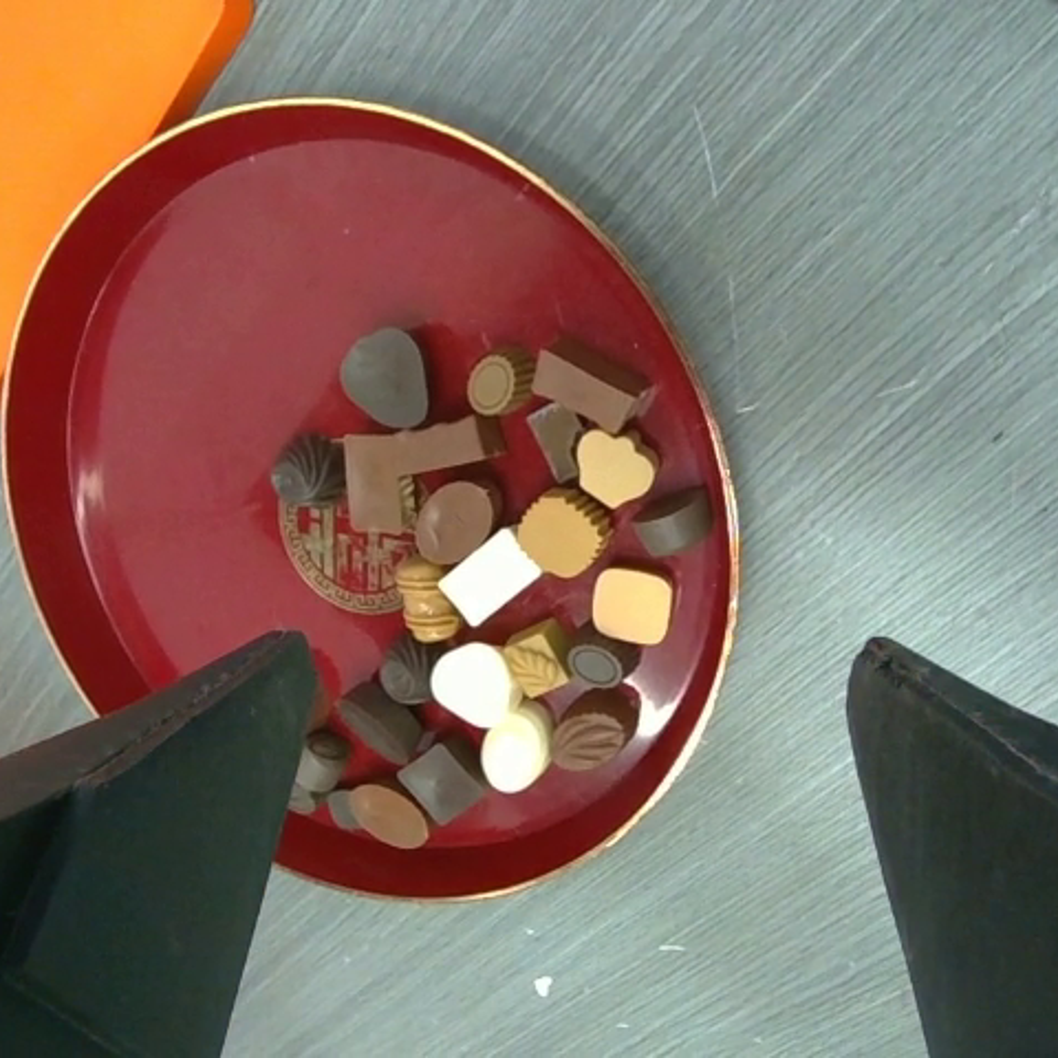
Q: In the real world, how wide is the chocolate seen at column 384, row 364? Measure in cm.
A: 2.9 centimeters
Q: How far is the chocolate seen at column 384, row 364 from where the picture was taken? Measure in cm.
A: 32.5 centimeters
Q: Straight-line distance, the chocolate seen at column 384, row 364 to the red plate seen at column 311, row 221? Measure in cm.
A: 6.4 centimeters
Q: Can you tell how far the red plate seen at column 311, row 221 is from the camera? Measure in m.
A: 0.341 meters
